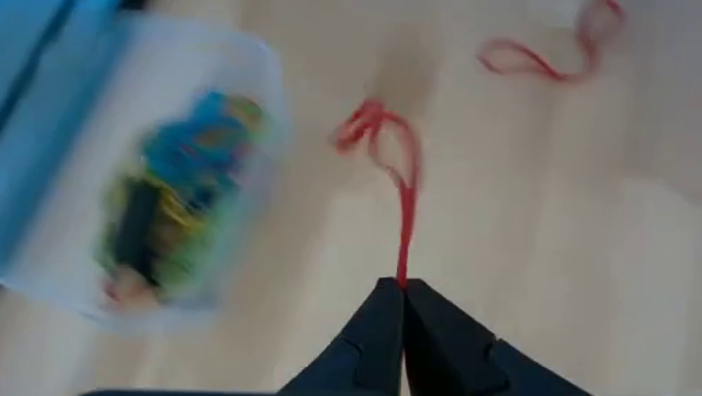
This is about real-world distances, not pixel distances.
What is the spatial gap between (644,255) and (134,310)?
343mm

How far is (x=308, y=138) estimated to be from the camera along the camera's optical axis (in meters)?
0.35

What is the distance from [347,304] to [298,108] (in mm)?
160

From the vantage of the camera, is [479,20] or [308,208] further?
[479,20]

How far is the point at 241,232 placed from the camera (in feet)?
1.07

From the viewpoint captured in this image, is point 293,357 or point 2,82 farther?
point 2,82

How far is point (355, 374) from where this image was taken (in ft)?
0.20

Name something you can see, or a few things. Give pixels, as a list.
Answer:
- red band (406,216)

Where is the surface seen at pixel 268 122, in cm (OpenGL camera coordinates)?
(-6.3, 5.8, -34.7)

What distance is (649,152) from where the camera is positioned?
30.4cm

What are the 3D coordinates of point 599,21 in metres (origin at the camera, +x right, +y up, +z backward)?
(0.188, 0.133, -0.348)

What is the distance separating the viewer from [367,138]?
0.34 meters

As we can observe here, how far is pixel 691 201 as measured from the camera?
0.945ft

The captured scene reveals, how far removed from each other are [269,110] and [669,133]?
11.24 inches

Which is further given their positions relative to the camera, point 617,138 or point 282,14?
point 282,14

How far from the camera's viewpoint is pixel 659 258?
0.28 metres

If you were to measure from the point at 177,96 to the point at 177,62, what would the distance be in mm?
37

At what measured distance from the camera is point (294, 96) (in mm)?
365
